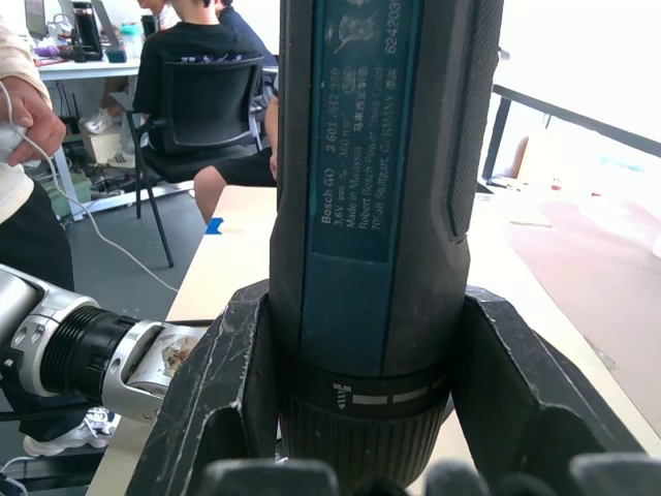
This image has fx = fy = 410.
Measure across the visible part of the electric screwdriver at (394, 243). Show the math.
Physical size ≈ 3.4 cm
Opposite edges: (272, 238), (467, 247)
Size in pixels = √((467 - 272)² + (247 - 238)²) = 195 px
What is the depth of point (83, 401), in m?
0.254
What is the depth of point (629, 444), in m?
0.054
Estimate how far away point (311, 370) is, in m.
0.074
